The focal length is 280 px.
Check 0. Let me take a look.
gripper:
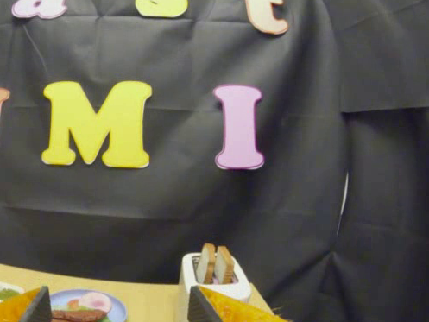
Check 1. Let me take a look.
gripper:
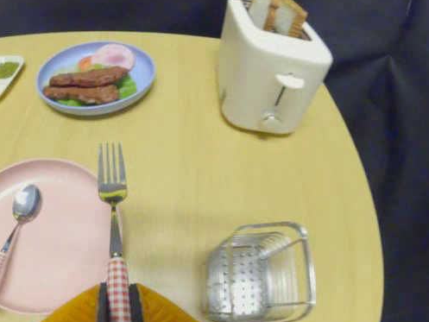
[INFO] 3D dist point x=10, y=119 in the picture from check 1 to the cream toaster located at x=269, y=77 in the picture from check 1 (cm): 39.1
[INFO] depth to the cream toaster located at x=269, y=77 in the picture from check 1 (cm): 33.7
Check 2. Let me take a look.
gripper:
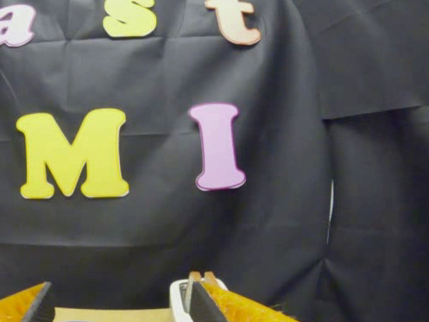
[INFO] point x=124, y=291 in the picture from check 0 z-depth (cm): 62.2
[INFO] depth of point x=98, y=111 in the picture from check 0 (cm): 81.6
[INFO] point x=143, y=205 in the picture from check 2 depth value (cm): 81.0
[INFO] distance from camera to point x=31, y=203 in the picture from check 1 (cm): 26.8
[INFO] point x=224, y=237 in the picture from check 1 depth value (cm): 32.4
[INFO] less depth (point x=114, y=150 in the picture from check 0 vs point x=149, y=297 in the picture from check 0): point x=149, y=297 in the picture from check 0
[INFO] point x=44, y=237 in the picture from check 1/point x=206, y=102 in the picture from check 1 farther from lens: point x=206, y=102 in the picture from check 1
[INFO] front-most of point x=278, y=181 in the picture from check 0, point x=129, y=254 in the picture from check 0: point x=129, y=254 in the picture from check 0
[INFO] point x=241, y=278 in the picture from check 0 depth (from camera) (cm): 48.5
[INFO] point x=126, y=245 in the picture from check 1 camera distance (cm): 28.8
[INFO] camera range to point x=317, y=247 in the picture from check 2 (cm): 92.6
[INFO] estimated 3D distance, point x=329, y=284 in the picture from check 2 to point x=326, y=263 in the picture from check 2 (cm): 9.2
